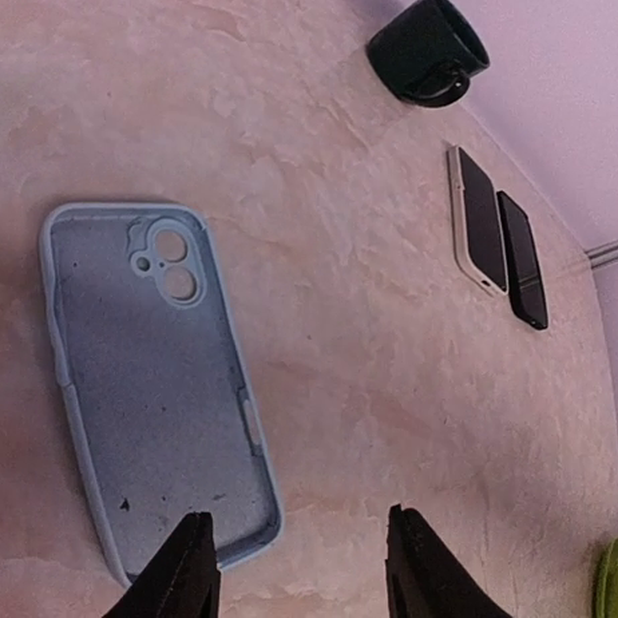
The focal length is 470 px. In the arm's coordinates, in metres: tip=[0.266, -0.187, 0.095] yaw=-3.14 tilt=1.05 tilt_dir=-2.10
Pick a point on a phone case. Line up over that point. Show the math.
Phone case: at (167, 436)
Spot straight below the gripper: (139, 508)
Offset right in the image ≈ 0.010 m
Offset up in the image ≈ 0.029 m
Image right, in the arm's axes = (cos(yaw), sin(yaw)) = (cos(-3.14), sin(-3.14)) = (-1.000, -0.002)
Image up, in the arm's axes = (-sin(yaw), cos(yaw)) = (0.002, -1.000)
Move = offset right * image right + offset up * image up = 0.010 * (-1.000, -0.002) + 0.029 * (0.002, -1.000) = (-0.010, -0.029) m
Goal = tip + move = (0.266, -0.187) + (-0.010, -0.029) = (0.256, -0.216) m
Distance to move = sqrt((-0.010)^2 + (-0.029)^2) = 0.031 m
Lined up to begin with (within 0.02 m)? 0.031 >= 0.02, so no
